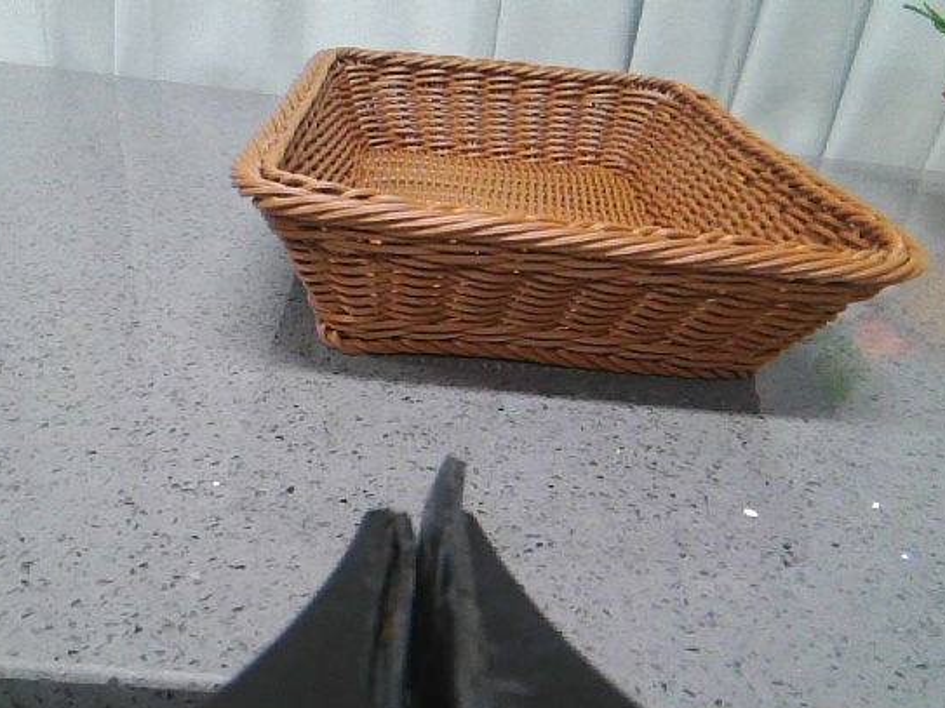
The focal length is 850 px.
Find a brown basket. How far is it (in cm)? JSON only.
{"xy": [397, 216], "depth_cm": 26.5}
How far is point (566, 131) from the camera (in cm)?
56.9
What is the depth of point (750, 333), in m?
0.31
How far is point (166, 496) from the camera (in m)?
0.23
